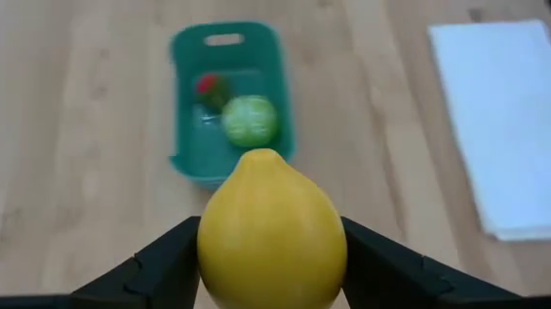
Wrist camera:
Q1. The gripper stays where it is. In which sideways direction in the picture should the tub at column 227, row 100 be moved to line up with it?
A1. right

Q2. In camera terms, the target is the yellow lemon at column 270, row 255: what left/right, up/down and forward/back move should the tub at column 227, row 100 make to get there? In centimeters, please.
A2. right: 2.1, down: 9.8 and back: 23.5

